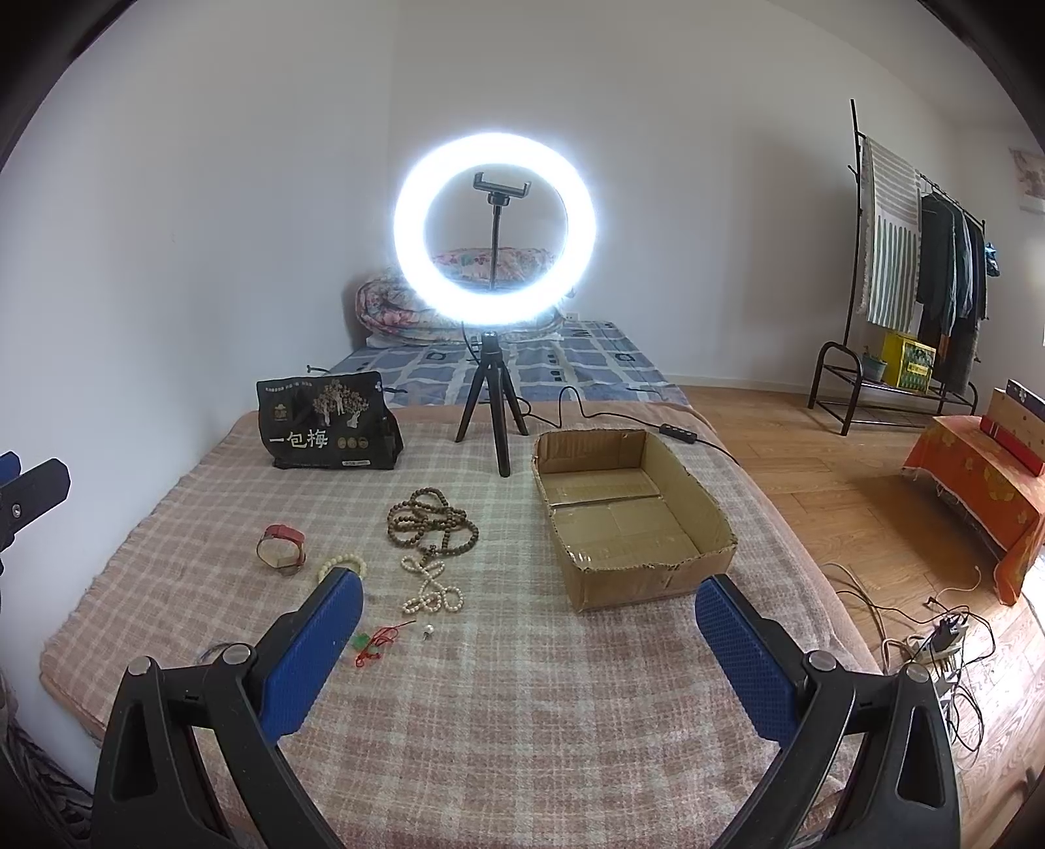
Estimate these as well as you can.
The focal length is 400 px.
Input: Would the right arm have the shorter reach to the black printed bag seen at x=332, y=420, if arms stood at the photo's left and right edges?
Output: No
Input: The black printed bag seen at x=332, y=420 would fall on which page of a book spread, left or right, if the image is printed mirrored?
Output: Right
